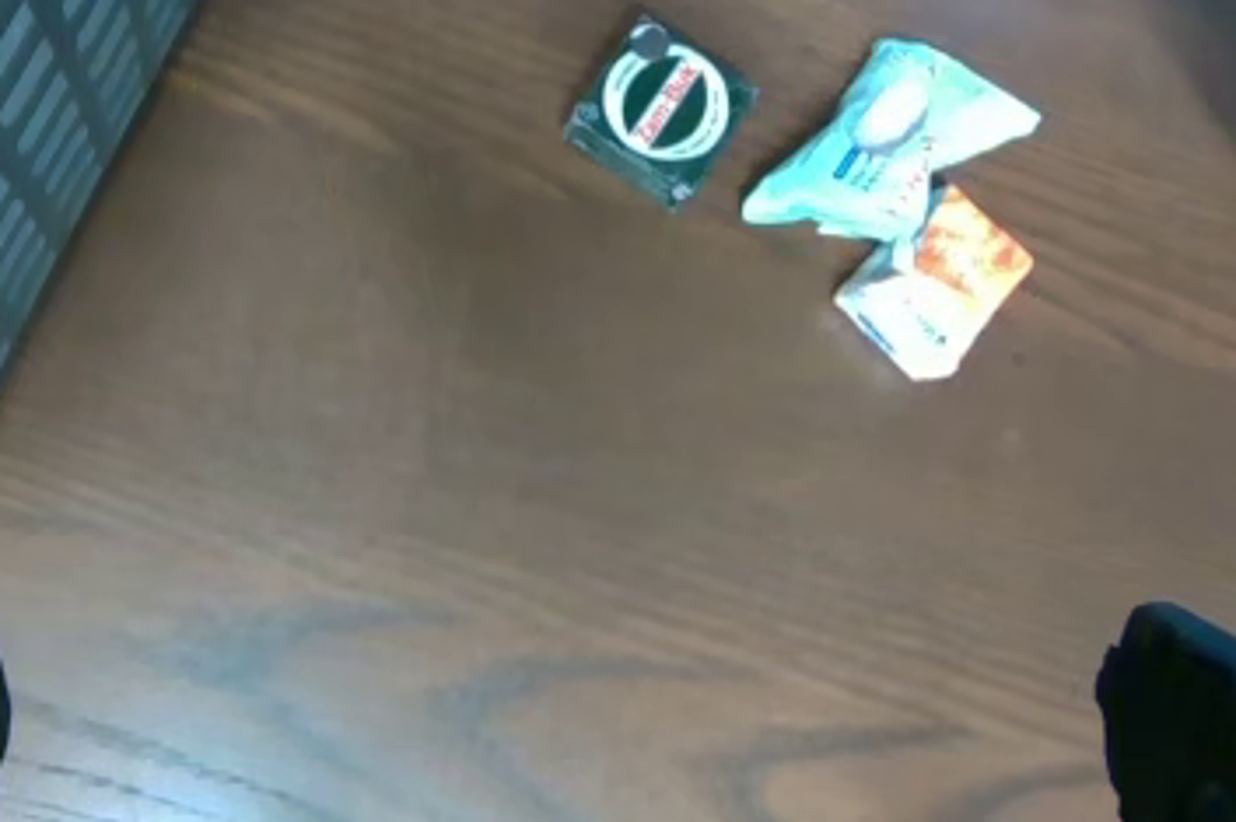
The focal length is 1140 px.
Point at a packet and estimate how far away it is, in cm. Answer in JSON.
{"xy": [929, 113], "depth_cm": 49.5}
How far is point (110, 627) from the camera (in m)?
0.434
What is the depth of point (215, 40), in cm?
49.8
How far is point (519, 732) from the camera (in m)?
0.445
